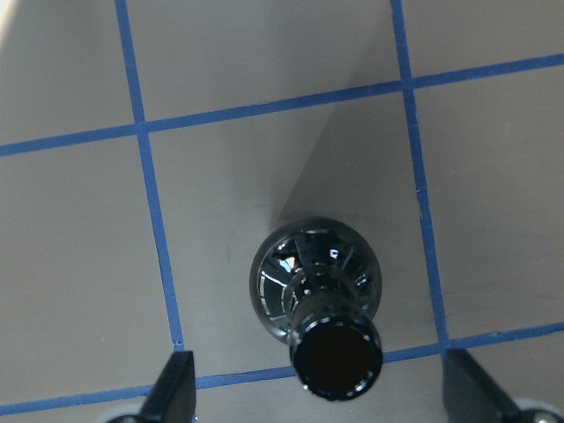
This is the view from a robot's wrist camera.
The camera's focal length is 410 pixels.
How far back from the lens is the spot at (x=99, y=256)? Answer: 37.5 centimeters.
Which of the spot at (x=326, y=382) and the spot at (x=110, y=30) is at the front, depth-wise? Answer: The spot at (x=326, y=382).
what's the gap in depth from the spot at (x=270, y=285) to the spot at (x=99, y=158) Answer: 15.7 centimeters.
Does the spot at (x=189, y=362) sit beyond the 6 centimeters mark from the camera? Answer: Yes.
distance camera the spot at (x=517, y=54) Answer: 35.9 centimeters.
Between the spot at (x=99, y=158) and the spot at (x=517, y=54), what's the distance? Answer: 38.5 centimeters.
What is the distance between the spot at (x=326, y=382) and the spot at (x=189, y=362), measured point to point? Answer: 4.7 centimeters.
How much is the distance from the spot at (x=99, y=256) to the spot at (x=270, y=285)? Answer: 23.1 centimeters.
